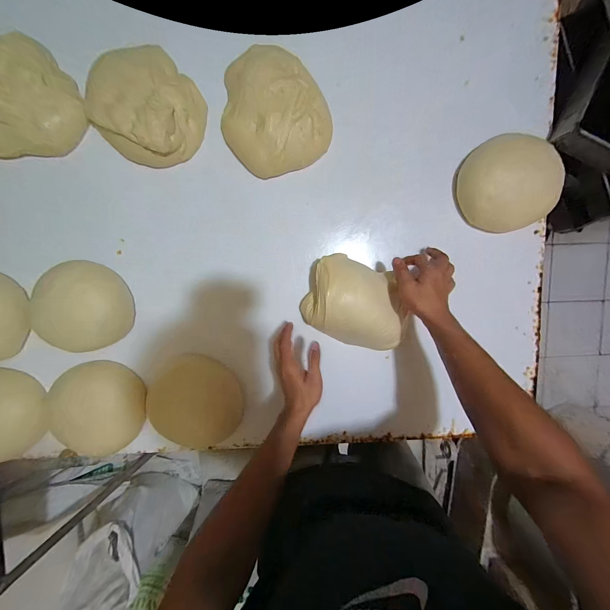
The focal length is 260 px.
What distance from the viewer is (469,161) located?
50.8 centimetres

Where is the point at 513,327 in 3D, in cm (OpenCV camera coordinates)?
(45.8, 5.0, 57.8)

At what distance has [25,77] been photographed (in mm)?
447

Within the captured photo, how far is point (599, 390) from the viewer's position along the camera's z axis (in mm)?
1516

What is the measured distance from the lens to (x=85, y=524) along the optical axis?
1.203 m

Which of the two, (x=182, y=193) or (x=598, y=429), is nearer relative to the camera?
(x=182, y=193)

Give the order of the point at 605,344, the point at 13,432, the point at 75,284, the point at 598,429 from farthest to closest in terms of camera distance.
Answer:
1. the point at 605,344
2. the point at 598,429
3. the point at 13,432
4. the point at 75,284

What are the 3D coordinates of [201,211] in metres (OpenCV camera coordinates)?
(-0.292, -0.263, 0.741)

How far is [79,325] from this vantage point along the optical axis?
19.30 inches

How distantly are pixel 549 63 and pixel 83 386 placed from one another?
44.77 inches

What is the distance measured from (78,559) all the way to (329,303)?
140.5 cm

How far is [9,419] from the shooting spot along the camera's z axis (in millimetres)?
560

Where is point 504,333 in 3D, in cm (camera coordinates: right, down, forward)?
(44.8, 6.4, 59.1)

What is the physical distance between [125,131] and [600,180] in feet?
3.038

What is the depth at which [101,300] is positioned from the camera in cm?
49.5

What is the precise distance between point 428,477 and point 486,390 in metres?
1.401

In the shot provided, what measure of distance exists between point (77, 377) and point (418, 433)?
745 millimetres

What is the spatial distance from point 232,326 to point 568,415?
1.855 meters

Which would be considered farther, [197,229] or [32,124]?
[197,229]

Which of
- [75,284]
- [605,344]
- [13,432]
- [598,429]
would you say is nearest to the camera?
[75,284]

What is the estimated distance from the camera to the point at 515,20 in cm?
50.8

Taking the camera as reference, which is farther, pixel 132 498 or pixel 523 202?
pixel 132 498

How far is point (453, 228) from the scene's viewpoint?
551 mm
